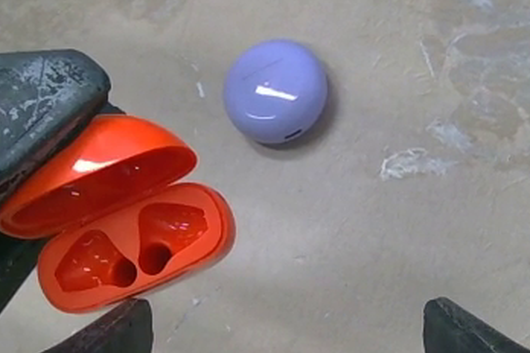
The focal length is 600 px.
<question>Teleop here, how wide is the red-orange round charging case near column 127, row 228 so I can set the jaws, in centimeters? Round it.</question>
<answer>About 5 cm</answer>
